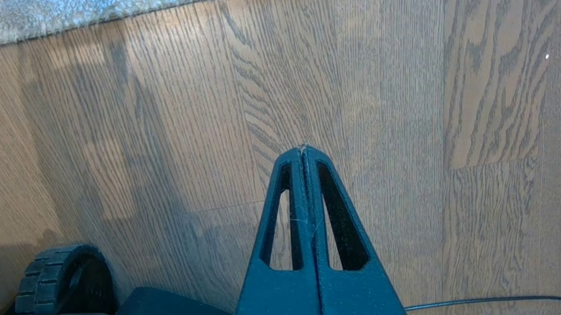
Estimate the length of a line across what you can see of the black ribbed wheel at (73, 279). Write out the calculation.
Physical size ≈ 12.3 cm
Endpoints: (20, 281), (111, 278)
Apparent size = √((111 − 20)² + (281 − 278)²) = 91 px
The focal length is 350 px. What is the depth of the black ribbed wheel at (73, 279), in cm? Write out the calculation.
Depth = focal length × physical size / apparent size = 350 × 12.3 / 91 = 47.3 cm
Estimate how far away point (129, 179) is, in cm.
50.1
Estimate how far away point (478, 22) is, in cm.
40.4
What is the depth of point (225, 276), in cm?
56.8
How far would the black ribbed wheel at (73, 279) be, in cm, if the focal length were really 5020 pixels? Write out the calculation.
Depth = focal length × physical size / apparent size = 5020 × 12.3 / 91 = 678.5 cm
